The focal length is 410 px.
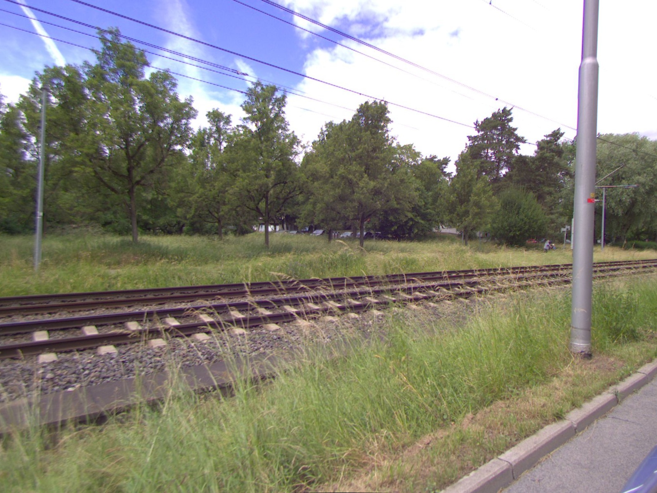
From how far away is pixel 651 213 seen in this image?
2208 inches

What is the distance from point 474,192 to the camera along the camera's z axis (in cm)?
3579

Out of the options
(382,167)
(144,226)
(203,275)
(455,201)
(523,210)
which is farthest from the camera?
(144,226)

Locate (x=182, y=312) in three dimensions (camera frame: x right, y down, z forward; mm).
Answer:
(-2744, 1185, 7807)

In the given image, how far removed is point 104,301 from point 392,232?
4257cm

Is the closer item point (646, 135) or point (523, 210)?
point (523, 210)

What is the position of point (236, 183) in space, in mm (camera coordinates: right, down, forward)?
(-4836, -3194, 21644)

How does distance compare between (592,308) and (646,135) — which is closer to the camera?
(592,308)

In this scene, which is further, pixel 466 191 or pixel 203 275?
pixel 466 191

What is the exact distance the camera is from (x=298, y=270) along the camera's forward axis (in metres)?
17.5

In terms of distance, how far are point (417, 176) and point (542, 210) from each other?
1593 cm

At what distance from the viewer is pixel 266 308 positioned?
8.86 meters

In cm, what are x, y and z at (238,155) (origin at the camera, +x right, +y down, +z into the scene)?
(-484, -472, 2220)

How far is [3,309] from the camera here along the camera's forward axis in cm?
762

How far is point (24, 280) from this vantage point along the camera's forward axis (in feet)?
39.4

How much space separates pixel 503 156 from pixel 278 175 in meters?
36.0

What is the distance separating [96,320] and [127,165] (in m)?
14.6

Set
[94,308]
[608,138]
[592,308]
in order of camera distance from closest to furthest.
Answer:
[592,308] → [94,308] → [608,138]

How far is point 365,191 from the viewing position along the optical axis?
24.7m

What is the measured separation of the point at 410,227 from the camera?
164 ft

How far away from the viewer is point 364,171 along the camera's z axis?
87.4 ft

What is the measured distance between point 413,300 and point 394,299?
0.67m

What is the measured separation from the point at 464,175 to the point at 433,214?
13.4 meters
